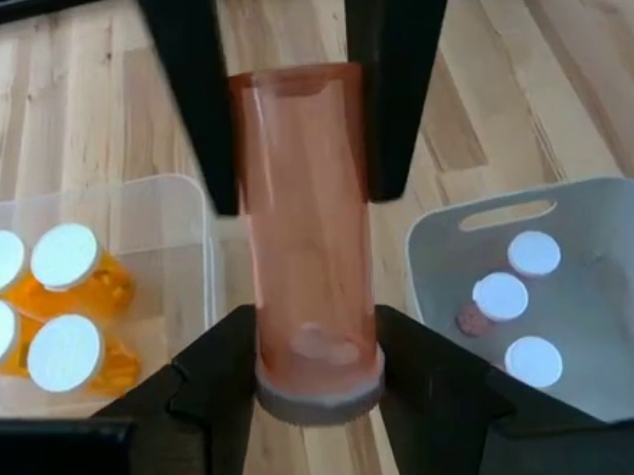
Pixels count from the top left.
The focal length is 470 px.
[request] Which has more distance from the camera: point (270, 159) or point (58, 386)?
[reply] Point (58, 386)
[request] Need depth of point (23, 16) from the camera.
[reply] 48.8 cm
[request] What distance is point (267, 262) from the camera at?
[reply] 8.6 cm
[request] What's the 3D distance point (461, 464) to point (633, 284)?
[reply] 30.1 cm
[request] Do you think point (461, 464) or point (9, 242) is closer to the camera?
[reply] Point (461, 464)
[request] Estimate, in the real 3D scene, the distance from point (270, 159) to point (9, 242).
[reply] 28.2 cm
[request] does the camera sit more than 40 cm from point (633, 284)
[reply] No
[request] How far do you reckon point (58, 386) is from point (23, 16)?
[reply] 44.2 cm
